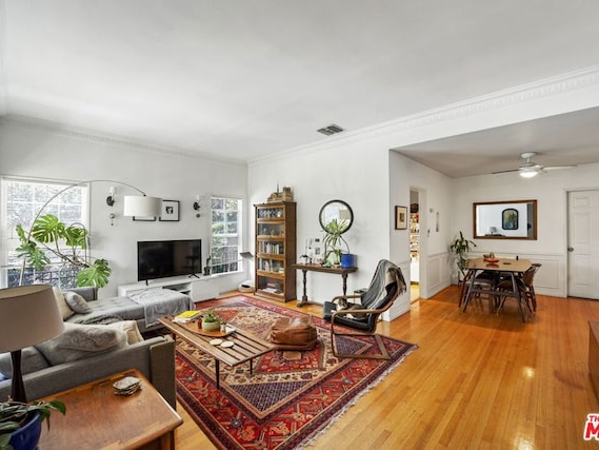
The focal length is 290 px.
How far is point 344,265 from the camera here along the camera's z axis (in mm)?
4614

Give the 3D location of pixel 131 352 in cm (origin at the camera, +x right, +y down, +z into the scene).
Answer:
(-112, 85, 192)

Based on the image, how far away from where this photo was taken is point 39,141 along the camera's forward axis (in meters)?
4.00

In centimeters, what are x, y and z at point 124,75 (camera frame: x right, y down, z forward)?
(-169, -144, 278)

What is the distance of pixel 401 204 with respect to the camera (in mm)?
4565

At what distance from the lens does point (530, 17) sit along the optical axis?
6.64 feet

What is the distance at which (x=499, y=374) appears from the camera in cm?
276

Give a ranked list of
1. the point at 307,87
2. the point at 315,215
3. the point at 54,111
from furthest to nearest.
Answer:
the point at 315,215 > the point at 54,111 > the point at 307,87

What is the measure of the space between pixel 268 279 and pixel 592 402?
465 cm

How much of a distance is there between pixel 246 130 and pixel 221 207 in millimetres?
2217

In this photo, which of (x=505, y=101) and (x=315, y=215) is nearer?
(x=505, y=101)

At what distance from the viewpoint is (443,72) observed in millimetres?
2734

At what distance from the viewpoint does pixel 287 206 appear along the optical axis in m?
5.46

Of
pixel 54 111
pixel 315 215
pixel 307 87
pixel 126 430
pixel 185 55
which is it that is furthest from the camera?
pixel 315 215

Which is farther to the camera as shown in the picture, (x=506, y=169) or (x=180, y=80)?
(x=506, y=169)

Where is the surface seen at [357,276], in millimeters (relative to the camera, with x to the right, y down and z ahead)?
(929, 832, 4658)

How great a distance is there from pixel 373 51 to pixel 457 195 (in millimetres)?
5489

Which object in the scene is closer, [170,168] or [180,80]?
[180,80]

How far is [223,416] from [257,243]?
12.8 feet

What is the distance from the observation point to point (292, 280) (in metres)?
5.47

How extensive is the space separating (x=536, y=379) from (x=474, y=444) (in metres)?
1.26

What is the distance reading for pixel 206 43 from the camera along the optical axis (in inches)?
91.2

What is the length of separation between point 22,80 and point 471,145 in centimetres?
532
